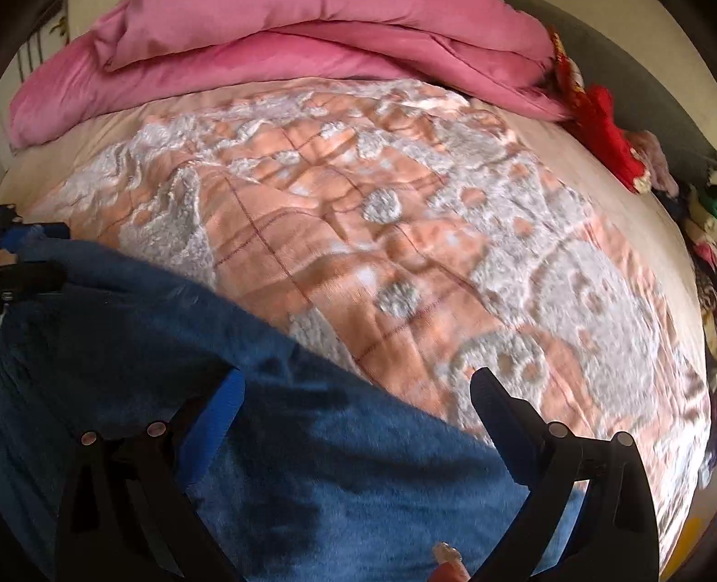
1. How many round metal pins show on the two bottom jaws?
There are four round metal pins.
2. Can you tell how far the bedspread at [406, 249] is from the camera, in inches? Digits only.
5.9
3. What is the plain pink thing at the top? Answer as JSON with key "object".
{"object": "folded blanket"}
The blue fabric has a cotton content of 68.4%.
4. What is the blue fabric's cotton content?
The blue fabric's cotton content is 68.4%.
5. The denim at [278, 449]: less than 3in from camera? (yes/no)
No.
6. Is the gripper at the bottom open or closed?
The gripper at the bottom is open.
